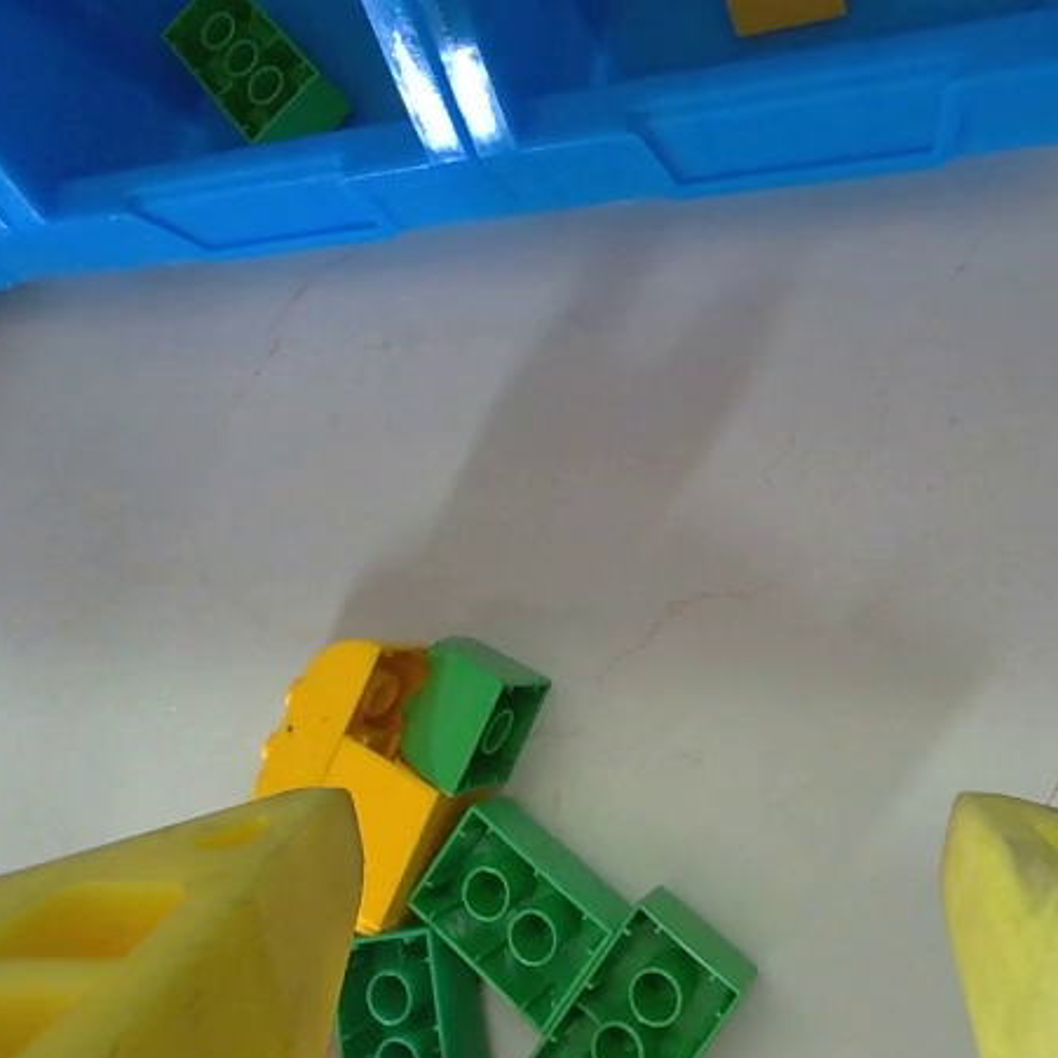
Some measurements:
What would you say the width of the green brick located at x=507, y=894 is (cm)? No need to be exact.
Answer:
5 centimeters
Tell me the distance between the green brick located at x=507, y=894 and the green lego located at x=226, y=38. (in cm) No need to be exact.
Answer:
28 centimeters
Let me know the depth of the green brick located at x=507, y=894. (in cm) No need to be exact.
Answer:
23 centimeters
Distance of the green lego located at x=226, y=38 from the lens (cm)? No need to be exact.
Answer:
30 centimeters
